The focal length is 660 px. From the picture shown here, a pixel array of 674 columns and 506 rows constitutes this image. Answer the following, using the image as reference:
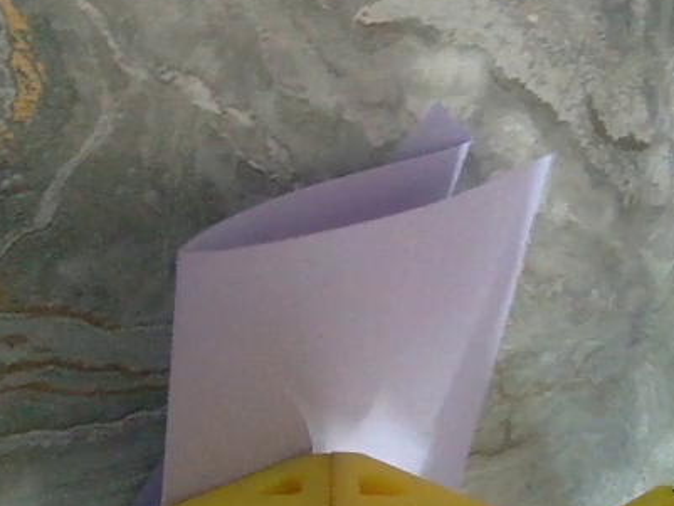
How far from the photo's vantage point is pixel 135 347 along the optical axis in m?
0.101

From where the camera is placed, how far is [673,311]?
0.775 feet

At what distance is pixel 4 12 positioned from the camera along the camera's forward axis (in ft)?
0.259

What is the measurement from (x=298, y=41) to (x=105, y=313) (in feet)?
0.174

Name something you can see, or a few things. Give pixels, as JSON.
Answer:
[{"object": "paper", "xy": [343, 311]}]

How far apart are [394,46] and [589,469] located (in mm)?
165

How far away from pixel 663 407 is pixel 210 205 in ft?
0.707

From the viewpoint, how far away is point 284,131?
0.362ft

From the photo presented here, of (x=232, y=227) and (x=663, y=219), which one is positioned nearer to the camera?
(x=232, y=227)

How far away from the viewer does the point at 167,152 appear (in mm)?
97

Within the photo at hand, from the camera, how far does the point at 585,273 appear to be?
18.8cm

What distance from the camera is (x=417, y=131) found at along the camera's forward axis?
0.429ft

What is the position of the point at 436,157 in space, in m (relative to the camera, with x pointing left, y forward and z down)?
(-0.020, 0.135, -0.019)

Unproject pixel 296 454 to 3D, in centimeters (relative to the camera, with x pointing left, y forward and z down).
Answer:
(0.6, 8.9, 2.7)

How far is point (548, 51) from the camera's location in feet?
0.501

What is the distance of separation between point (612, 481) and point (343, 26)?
197 mm

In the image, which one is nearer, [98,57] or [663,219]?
[98,57]
